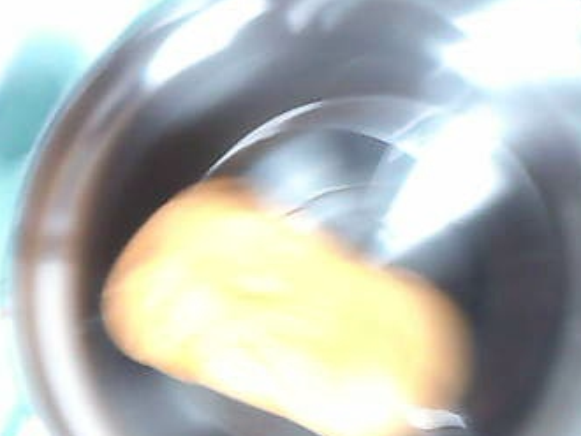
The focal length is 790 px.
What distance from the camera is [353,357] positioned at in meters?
0.188

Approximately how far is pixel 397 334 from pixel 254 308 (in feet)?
0.115

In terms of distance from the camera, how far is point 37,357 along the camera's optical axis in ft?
0.640

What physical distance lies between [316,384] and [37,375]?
0.065 meters

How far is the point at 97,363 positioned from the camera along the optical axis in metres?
0.205

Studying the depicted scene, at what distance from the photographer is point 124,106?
19.8 centimetres

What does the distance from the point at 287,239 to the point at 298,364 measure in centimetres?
3.1

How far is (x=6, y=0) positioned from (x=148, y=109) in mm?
65

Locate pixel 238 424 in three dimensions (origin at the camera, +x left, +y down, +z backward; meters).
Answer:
(0.014, 0.056, -0.213)

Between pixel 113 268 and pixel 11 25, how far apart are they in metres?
0.077

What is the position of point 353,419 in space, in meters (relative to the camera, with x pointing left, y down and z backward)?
(-0.015, 0.049, -0.190)

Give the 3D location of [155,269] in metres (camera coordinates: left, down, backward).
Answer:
(0.033, 0.013, -0.203)

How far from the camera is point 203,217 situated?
202 millimetres

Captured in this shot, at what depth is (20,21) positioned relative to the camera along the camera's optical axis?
23.5 cm

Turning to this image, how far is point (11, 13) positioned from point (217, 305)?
105 mm

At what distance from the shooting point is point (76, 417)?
0.198m

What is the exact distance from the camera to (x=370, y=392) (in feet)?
0.617

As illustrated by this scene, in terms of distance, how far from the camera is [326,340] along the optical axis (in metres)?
0.189
